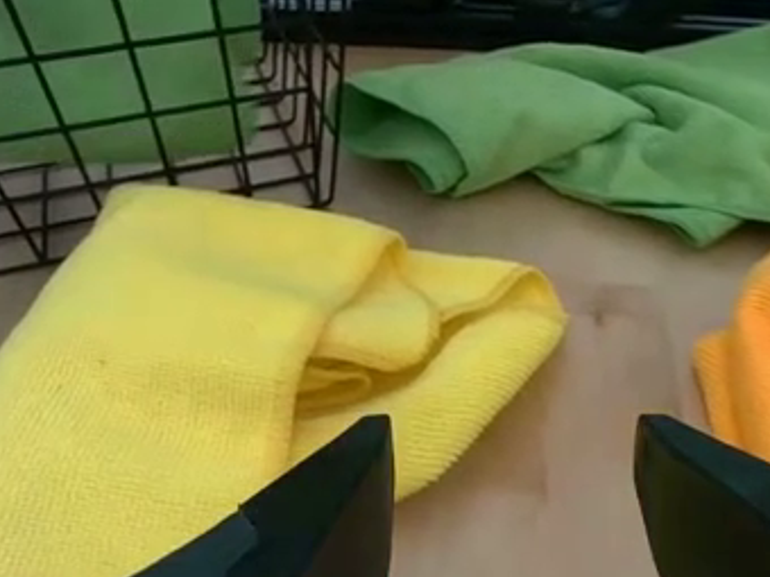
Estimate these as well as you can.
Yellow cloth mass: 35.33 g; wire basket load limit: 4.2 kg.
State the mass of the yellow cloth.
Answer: 35.33 g
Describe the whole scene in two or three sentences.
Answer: A crumpled yellow cloth lies on a light tabletop in front of a black wire basket with green cloth visible through its mesh. Another green cloth lies at the upper right, and part of an orange cloth shows at the right edge. Two dark gripper fingers reach in from the bottom.
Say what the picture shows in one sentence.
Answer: A gripper's two dark fingers are over a light tabletop with yellow, green and orange cloths and a black wire basket.
How far do I shift left or right to line up with the crumpled yellow towel at [236, 349]? No need to be exact.
Answer: 7 cm to the left
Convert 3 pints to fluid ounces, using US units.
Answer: 3 US pints is 48 US fluid ounces.
